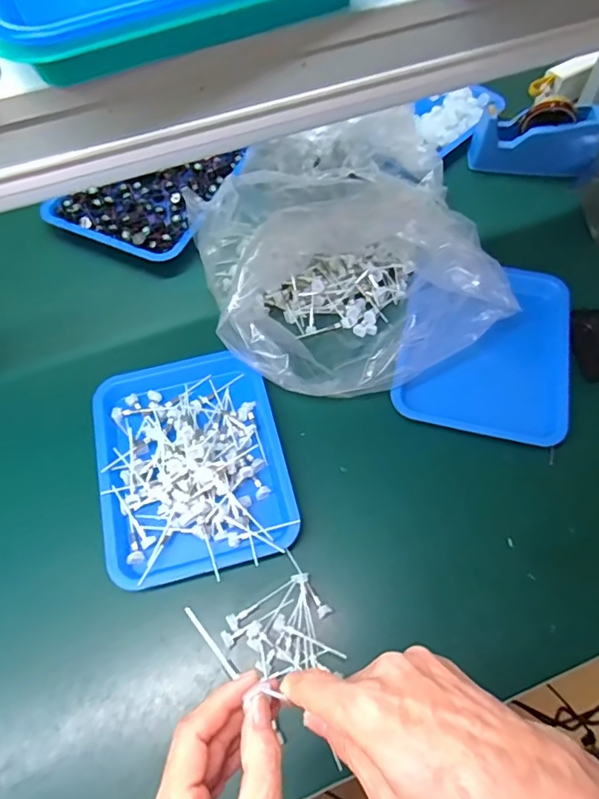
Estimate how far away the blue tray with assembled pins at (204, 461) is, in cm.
65.3
